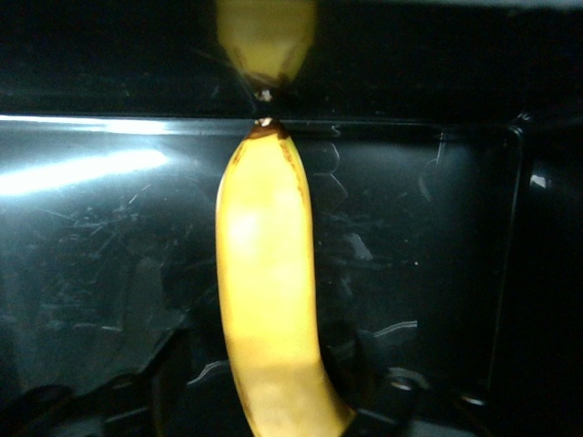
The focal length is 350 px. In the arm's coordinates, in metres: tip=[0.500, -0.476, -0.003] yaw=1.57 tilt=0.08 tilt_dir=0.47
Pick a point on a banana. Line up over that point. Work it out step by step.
Banana: pixel (288, 396)
Going straight down, the gripper lands at: (272, 355)
Error right in the image ≈ 0.007 m
Error up in the image ≈ 0.008 m (measured in the arm's xy plane; from this camera angle, the point appears below the landing spot)
Image right, in the arm's axes = (cos(yaw), sin(yaw)) = (cos(1.57), sin(1.57)) = (0.001, 1.000)
Image up, in the arm's axes = (-sin(yaw), cos(yaw)) = (-1.000, 0.001)
Move = error right × image right + error up × image up = 0.007 × (0.001, 1.000) + 0.008 × (-1.000, 0.001) = (-0.008, 0.007) m
New position = tip + move = (0.500, -0.476) + (-0.008, 0.007) = (0.492, -0.469) m
Distance to move = √((-0.008)² + 0.007²) = 0.011 m
Lined up before the move (within 0.02 m)? 0.011 < 0.02, so yes
